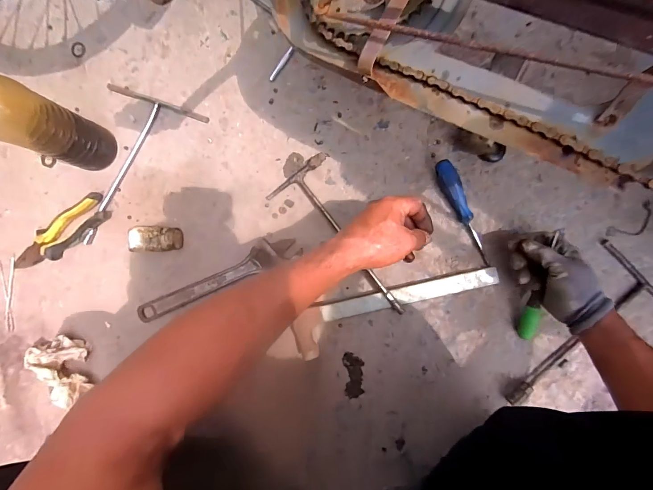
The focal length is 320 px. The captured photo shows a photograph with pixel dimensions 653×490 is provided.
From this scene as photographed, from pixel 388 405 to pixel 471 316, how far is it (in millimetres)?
202

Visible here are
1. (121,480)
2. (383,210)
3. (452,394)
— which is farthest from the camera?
(452,394)

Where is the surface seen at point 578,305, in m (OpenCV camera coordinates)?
(0.322, 0.077, 0.403)

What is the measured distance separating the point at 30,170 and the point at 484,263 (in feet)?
2.56

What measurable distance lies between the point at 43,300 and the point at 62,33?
0.46 metres

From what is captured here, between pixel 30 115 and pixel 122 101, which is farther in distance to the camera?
pixel 122 101

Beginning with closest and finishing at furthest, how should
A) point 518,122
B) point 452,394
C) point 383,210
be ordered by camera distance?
point 518,122 → point 383,210 → point 452,394

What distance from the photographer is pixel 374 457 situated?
1.693ft

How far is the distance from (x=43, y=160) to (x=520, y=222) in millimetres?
805

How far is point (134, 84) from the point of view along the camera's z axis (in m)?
0.54

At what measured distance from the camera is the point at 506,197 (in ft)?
1.67

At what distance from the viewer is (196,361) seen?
233mm

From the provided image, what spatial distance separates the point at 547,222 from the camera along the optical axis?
504 millimetres

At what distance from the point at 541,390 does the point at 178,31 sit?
0.84 m

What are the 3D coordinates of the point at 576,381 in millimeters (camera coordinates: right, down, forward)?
(400, 218, 504)

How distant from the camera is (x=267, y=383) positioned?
0.53 m

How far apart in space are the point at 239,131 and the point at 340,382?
450 mm

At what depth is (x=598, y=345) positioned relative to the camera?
39.1 centimetres

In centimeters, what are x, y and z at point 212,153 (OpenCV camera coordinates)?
(-19.3, -15.4, 53.2)

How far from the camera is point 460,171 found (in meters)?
0.51

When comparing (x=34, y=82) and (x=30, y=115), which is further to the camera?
(x=34, y=82)

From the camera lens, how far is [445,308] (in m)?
0.52

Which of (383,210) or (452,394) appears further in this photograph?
(452,394)
